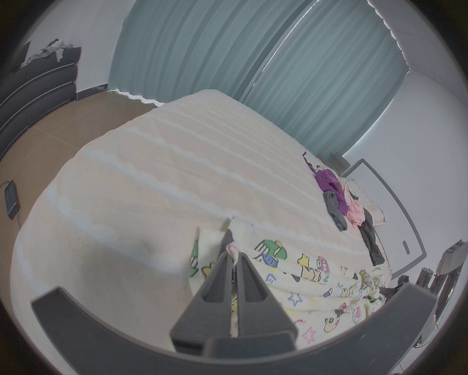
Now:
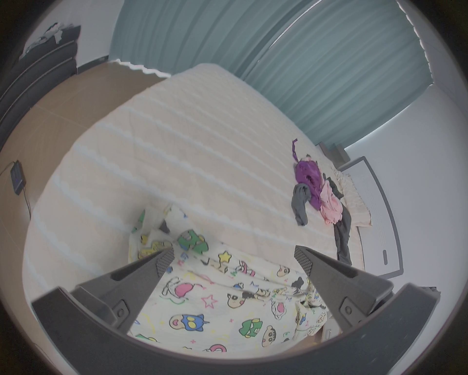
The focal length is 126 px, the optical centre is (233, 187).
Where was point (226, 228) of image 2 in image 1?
[298, 244]
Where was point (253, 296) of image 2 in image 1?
[342, 309]
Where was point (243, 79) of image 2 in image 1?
[241, 103]
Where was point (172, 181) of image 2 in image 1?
[231, 195]
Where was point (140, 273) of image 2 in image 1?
on the gripper
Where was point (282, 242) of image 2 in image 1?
[337, 250]
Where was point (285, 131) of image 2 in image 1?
[293, 146]
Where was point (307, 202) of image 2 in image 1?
[336, 208]
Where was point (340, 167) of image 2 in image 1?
[343, 173]
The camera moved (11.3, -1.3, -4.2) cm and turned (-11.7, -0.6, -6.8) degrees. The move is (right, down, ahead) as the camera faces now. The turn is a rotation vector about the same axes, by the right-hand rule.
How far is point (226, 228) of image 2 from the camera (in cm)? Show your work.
Match in image 1: (298, 244)
Lens distortion: too large to triangulate
Depth: about 24.2 cm
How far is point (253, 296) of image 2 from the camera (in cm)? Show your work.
Match in image 1: (342, 309)
Lens distortion: too large to triangulate
Depth: about 18.3 cm
